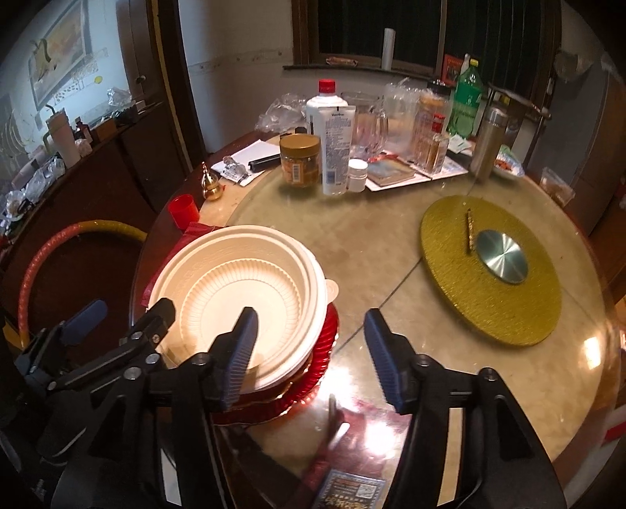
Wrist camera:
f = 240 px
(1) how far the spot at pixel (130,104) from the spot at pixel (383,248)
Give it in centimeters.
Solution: I get 125.5 cm.
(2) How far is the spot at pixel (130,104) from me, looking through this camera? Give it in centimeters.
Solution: Maybe 72.8 cm.
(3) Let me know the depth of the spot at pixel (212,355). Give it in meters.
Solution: About 0.083 m.
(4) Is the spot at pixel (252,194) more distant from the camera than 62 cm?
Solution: no
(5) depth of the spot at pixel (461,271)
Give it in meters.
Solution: 0.305 m from the camera.
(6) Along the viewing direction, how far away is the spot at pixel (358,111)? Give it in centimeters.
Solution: The spot at pixel (358,111) sits about 38.2 cm away.
